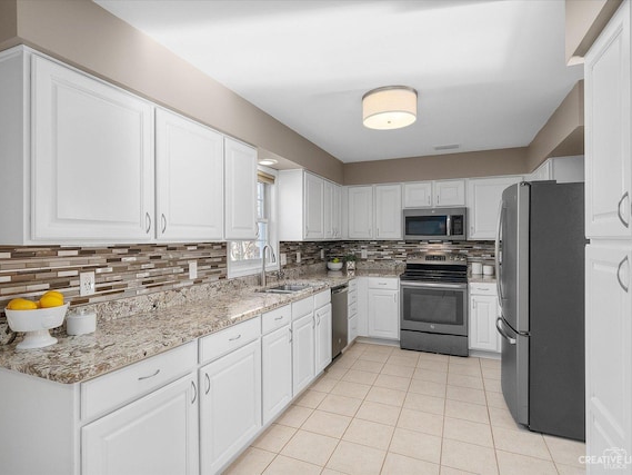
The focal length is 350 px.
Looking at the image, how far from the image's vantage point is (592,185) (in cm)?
137

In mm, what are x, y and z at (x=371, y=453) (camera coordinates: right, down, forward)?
(356, 1388, 2284)

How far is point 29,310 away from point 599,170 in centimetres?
222

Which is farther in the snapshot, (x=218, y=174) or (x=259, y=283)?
(x=259, y=283)

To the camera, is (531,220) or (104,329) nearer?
(104,329)

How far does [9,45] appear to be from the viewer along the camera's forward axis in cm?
136

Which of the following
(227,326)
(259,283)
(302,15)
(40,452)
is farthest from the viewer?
(259,283)

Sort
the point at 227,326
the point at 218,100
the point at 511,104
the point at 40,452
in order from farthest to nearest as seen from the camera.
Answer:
the point at 511,104
the point at 218,100
the point at 227,326
the point at 40,452

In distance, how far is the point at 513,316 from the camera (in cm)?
268

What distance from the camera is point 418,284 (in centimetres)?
430

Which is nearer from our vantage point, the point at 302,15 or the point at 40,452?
the point at 40,452

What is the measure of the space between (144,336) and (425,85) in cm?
239

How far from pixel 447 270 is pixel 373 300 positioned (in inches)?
41.8

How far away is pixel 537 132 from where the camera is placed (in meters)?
3.73

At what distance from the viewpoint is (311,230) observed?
405 centimetres

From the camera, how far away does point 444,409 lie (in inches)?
113

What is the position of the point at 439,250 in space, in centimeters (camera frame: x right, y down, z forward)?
(170, 19, 493)

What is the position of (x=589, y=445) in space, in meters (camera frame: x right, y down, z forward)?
(1.09, 0.83, 1.43)

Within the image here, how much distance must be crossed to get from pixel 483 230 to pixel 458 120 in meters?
1.73

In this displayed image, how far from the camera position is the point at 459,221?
453cm

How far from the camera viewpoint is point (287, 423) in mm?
2636

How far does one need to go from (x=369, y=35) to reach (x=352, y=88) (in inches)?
26.3

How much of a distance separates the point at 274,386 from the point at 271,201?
6.54 feet
